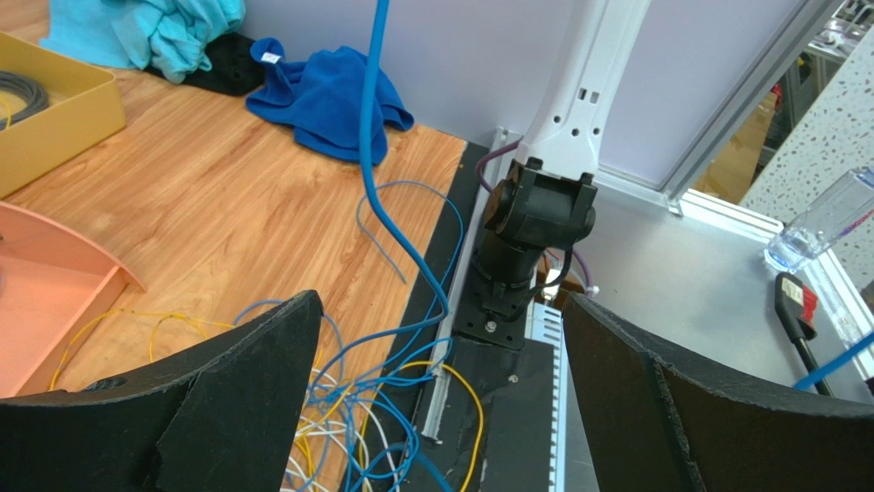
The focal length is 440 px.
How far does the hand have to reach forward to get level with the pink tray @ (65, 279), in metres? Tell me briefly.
Looks like 0.13 metres.

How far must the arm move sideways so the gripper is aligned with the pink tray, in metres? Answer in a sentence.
That's 0.31 metres left.

